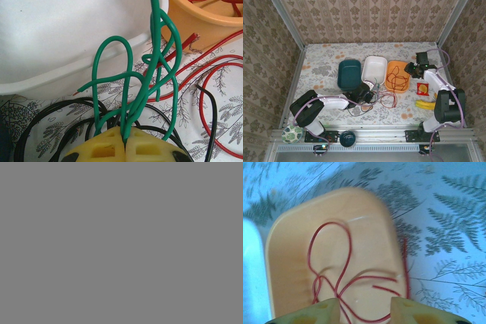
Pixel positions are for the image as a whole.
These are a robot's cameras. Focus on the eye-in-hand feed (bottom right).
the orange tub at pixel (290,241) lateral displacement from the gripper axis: left 9.7 cm
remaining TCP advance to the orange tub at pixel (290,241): 12.1 cm
